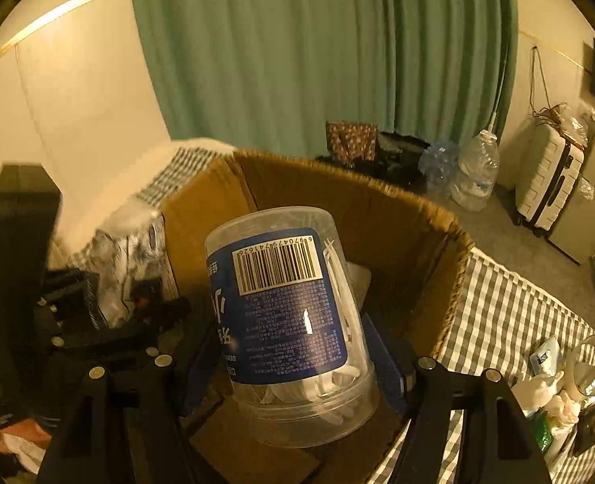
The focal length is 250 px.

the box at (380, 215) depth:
165 mm
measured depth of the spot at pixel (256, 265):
87 mm
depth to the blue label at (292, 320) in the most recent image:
81 mm
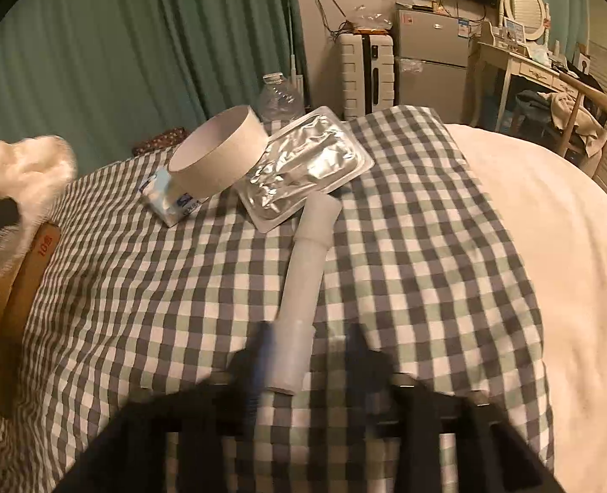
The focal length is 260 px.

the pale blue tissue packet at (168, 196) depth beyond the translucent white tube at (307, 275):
51 mm
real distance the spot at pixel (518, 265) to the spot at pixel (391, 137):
149 mm
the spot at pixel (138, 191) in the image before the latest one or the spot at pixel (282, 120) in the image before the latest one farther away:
the spot at pixel (282, 120) in the image before the latest one
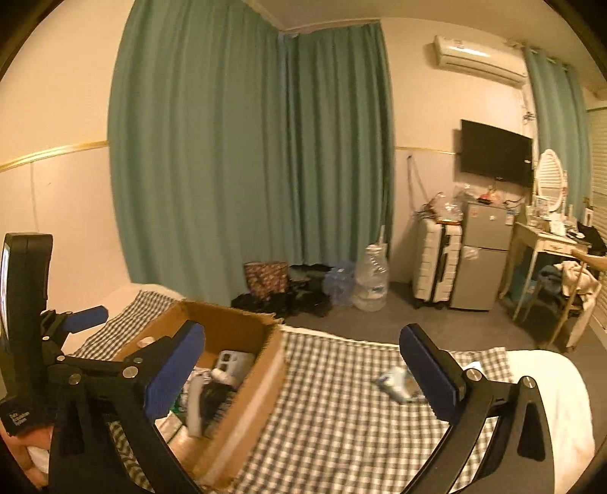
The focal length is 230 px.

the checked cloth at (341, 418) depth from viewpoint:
299 mm
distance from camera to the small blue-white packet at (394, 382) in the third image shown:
337 mm
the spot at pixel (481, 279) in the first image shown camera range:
230 mm
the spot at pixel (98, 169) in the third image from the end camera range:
465 mm
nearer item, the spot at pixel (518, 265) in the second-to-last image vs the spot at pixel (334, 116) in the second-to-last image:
the spot at pixel (518, 265) in the second-to-last image
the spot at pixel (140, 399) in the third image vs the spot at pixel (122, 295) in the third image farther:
the spot at pixel (122, 295) in the third image
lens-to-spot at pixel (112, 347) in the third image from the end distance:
88 mm
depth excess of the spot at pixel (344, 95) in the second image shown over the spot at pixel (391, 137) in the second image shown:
943 mm
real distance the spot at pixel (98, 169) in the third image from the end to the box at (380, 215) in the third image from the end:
668 mm
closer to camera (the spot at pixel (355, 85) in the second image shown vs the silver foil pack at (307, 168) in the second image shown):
the silver foil pack at (307, 168) in the second image shown
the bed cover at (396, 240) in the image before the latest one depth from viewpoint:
151 mm
